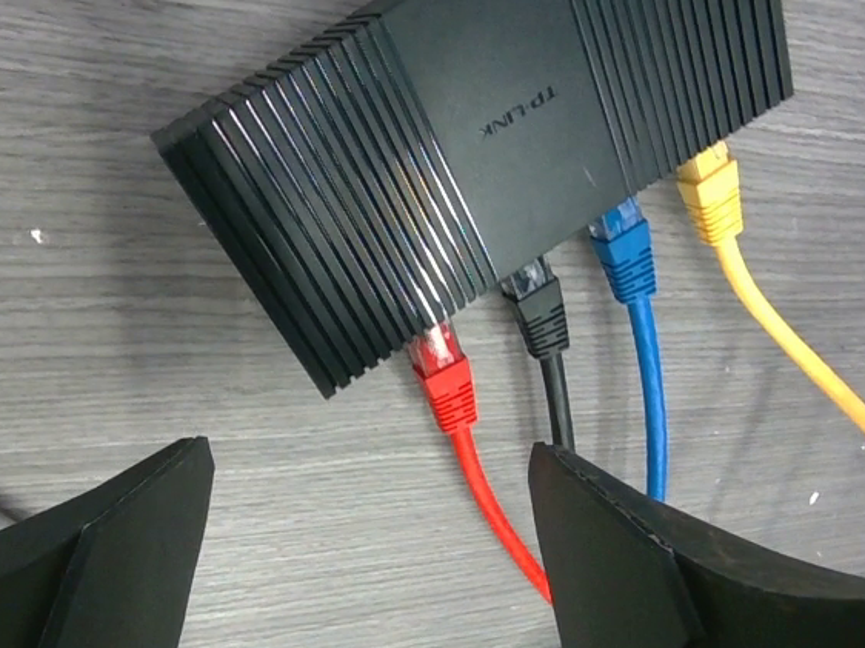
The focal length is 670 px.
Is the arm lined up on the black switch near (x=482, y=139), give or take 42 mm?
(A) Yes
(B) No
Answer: (B) No
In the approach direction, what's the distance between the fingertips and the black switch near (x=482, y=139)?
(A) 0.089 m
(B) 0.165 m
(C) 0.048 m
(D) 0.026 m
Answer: (C) 0.048 m
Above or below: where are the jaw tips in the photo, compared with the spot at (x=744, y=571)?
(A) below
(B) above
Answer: (B) above
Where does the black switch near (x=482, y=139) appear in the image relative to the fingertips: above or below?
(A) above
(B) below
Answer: (A) above
